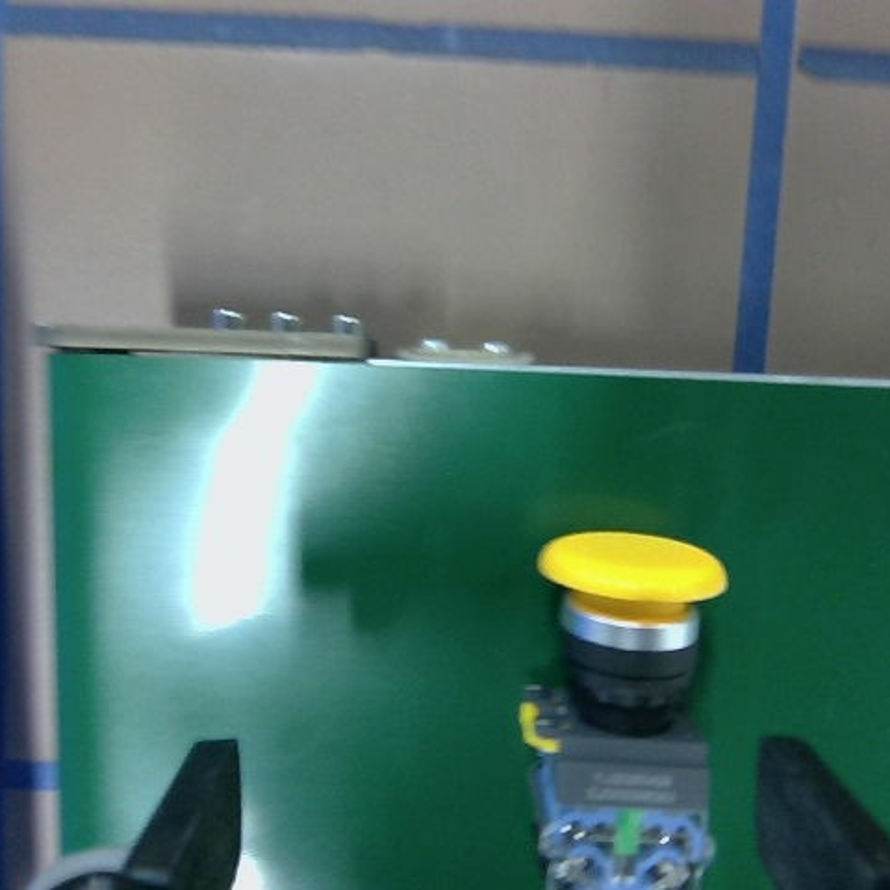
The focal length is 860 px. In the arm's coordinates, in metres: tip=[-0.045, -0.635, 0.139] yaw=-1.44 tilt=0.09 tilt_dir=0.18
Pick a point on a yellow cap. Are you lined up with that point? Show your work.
Yellow cap: at (631, 575)
Where the gripper would land: (490, 653)
Gap right in the image ≈ 0.035 m
Gap up in the image ≈ 0.024 m
Image right, in the arm's axes = (cos(yaw), sin(yaw)) = (cos(-1.44), sin(-1.44)) = (0.130, -0.991)
Image up, in the arm's axes = (-sin(yaw), cos(yaw)) = (0.991, 0.130)
Move = gap right × image right + gap up × image up = 0.035 × (0.130, -0.991) + 0.024 × (0.991, 0.130) = (0.028, -0.032) m
New position = tip + move = (-0.045, -0.635) + (0.028, -0.032) = (-0.017, -0.667) m
Length of the move = √(0.028² + (-0.032)²) = 0.043 m
Lined up (within 0.02 m)? 0.043 ≥ 0.02, so no
